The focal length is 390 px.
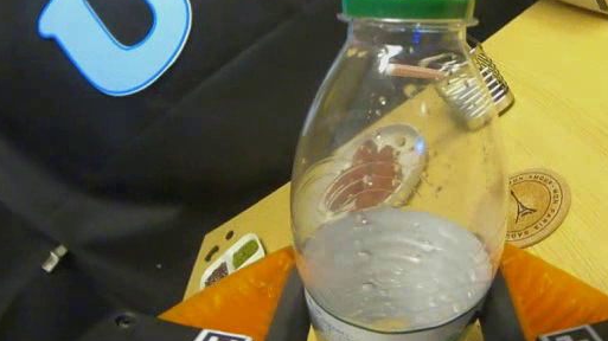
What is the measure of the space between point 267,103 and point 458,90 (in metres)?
0.623

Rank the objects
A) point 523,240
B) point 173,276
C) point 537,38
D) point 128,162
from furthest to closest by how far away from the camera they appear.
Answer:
point 173,276 > point 128,162 > point 537,38 > point 523,240

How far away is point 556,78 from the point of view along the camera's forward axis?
1.287ft

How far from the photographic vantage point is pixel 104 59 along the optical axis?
25.26 inches

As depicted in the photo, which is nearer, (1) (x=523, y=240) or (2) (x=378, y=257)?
(2) (x=378, y=257)

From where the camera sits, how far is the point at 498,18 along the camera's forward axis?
607 millimetres

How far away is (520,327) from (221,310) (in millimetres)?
81

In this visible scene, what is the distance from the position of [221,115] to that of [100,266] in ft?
1.966

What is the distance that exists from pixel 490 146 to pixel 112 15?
0.722m

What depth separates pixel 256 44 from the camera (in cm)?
63.3

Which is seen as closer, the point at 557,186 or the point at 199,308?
the point at 199,308

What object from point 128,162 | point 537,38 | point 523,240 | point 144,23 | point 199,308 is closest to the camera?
point 199,308

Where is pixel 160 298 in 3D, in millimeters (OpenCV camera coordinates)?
(-392, 403, 929)

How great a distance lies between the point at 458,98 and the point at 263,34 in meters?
0.604

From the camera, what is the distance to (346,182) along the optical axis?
9.3 cm

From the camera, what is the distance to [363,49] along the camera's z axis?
88mm

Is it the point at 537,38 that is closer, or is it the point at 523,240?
the point at 523,240

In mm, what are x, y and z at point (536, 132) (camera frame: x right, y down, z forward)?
(246, -38, 361)

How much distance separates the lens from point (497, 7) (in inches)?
23.51

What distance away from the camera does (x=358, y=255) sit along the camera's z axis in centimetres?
9.8

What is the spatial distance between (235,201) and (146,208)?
0.207m

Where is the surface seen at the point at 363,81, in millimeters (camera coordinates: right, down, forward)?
(14, -24, 88)

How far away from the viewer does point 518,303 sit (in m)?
0.093
